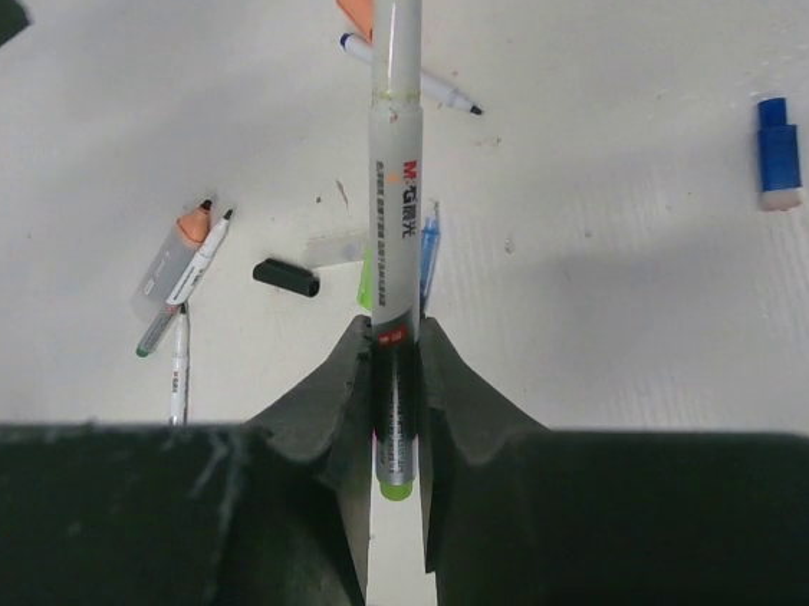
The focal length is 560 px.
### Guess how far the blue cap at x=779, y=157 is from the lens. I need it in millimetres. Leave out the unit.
196

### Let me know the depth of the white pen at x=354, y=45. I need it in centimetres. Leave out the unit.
28.4

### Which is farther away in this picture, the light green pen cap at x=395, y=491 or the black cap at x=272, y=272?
black cap

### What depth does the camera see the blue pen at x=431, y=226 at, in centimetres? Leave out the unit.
27.5

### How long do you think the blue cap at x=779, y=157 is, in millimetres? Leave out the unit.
32

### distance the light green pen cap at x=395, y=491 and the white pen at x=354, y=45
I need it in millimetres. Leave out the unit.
225

